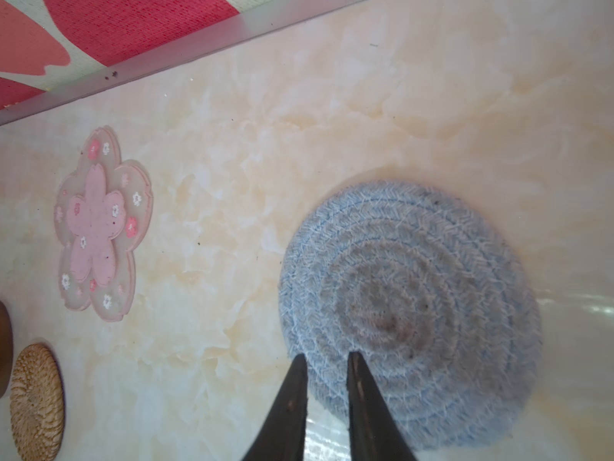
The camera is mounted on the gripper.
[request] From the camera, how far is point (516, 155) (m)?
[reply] The depth is 0.090 metres.
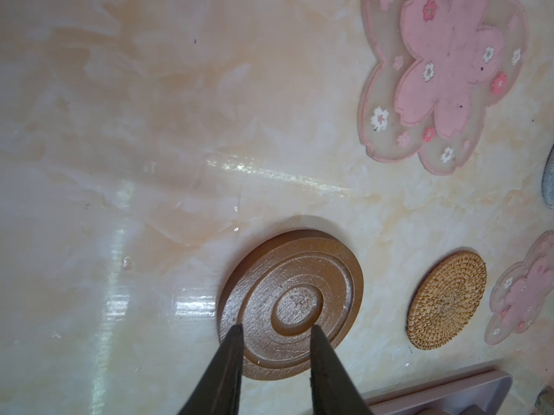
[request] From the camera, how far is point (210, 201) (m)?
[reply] The depth is 0.130 metres.
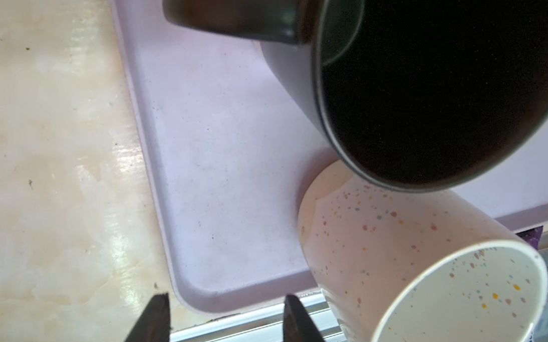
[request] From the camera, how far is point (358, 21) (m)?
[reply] The depth is 0.181 metres.
